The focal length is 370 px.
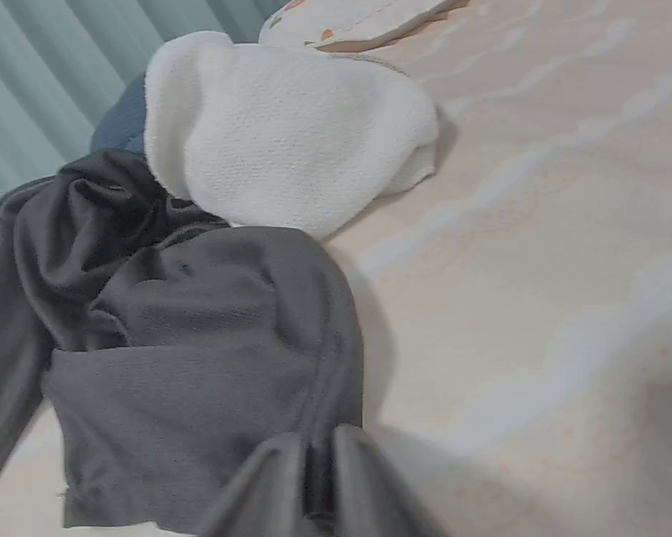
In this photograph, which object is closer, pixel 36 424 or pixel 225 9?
pixel 36 424

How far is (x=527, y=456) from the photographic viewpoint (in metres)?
0.074

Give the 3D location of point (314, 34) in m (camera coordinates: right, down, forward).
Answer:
(-0.023, -0.292, 0.414)

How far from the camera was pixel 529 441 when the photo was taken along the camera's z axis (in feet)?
0.249

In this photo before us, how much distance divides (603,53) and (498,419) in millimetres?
223

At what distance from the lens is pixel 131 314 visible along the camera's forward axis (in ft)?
0.468

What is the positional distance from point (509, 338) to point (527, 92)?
15.5 centimetres

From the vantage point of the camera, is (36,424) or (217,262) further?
(36,424)

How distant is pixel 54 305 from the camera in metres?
0.172

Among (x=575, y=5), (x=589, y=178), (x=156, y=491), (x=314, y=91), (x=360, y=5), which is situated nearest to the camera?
(x=156, y=491)

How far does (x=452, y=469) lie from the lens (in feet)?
0.261

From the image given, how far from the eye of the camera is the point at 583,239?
0.105m

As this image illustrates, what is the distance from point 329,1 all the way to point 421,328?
477mm

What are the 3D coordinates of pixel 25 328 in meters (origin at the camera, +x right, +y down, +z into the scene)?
(-0.182, 0.039, 0.176)

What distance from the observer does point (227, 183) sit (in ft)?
0.552

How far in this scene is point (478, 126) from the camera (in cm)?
17.8

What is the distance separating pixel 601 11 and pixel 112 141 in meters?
0.404

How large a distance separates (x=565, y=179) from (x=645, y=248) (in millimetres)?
44

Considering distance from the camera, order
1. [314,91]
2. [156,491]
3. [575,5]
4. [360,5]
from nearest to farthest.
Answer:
1. [156,491]
2. [314,91]
3. [575,5]
4. [360,5]

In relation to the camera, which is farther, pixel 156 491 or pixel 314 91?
pixel 314 91

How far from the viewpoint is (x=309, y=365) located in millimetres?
107

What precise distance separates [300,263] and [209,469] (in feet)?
0.229

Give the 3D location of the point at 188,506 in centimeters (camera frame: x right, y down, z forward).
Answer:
(-4.1, 6.9, 9.3)
